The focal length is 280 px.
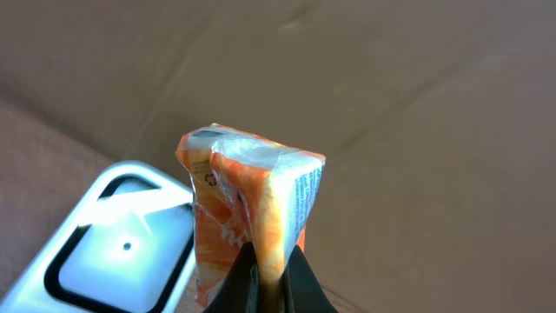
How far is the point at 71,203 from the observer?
238mm

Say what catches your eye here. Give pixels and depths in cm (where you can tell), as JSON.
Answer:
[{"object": "white scanner", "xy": [122, 252], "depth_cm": 17.7}, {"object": "small orange packet", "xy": [252, 200]}]

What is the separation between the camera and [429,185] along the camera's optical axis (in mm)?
253

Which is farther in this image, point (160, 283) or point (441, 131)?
point (441, 131)

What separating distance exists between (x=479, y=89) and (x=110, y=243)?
264 millimetres

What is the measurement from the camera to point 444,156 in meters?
0.231

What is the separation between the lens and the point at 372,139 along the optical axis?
233 millimetres

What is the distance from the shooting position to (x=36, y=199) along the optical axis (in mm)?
224

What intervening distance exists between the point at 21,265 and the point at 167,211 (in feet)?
0.364

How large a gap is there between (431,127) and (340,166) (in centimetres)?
8.0

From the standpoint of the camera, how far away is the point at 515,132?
20.7 cm

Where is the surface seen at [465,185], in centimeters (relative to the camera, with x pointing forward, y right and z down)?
(24.6, 16.7, 2.7)

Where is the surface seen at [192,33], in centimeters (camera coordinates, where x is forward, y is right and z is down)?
(20.3, -6.0, -8.8)

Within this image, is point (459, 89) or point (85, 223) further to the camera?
point (459, 89)

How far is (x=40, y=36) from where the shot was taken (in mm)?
227

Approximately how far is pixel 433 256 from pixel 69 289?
338 millimetres

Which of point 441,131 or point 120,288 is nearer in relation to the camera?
point 120,288

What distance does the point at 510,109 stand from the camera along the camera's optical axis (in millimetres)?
197
